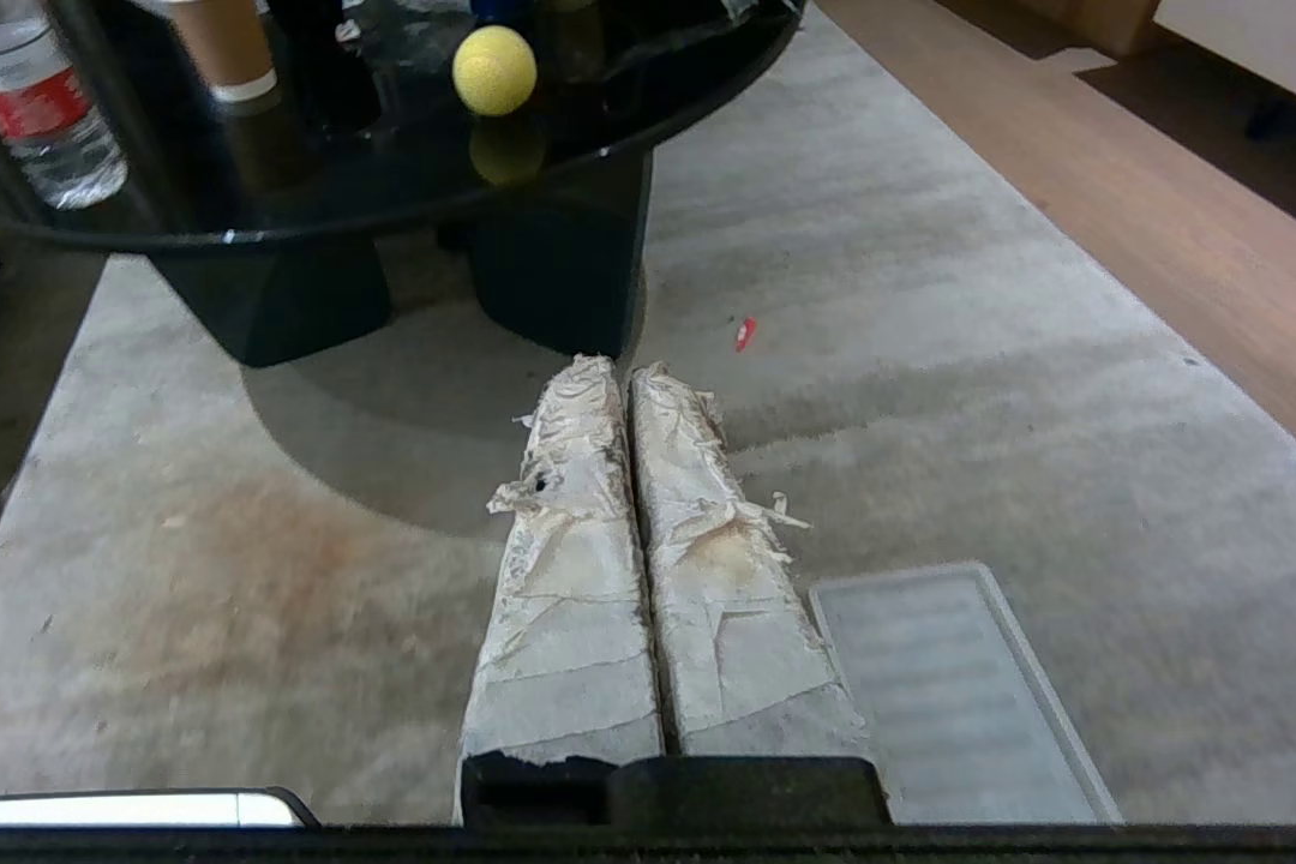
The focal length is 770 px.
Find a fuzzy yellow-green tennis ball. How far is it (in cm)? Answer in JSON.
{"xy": [491, 64], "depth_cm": 58.5}
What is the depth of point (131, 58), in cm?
82.2
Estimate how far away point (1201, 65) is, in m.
1.396
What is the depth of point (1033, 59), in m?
1.478
